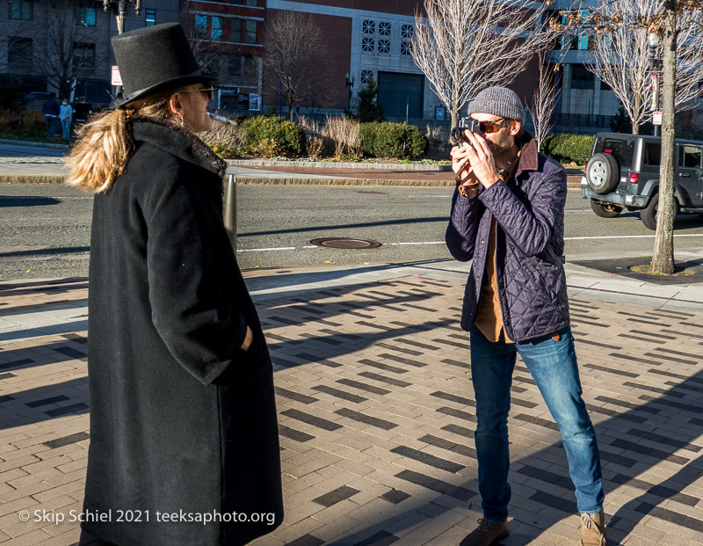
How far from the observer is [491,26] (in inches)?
1371

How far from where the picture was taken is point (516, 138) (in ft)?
10.6

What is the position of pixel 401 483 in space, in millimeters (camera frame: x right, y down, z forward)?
(234, 990, 3873)

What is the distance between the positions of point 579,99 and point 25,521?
73.9m

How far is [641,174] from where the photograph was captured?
1619 cm

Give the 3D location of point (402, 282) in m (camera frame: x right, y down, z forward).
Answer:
(0.55, 0.10, 8.91)

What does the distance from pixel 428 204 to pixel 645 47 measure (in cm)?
2211

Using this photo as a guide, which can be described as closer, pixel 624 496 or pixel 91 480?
pixel 91 480

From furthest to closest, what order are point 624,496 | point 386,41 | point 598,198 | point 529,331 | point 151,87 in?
point 386,41, point 598,198, point 624,496, point 529,331, point 151,87

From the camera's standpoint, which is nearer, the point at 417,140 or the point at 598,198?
the point at 598,198

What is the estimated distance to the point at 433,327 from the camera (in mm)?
6934

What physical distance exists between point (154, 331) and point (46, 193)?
14.9 m

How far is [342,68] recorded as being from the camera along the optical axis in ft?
214

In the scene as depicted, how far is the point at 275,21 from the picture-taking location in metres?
60.2

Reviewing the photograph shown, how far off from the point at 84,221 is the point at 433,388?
8872 millimetres

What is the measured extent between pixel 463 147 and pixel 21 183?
53.9 ft

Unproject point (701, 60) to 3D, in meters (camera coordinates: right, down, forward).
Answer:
(14.41, -8.75, 33.81)

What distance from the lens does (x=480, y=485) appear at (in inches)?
133

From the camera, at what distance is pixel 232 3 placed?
63250 millimetres

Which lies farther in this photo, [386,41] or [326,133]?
[386,41]

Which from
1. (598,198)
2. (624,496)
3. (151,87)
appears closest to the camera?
(151,87)

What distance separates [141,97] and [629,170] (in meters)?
15.4

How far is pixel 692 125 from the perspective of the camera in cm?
5788
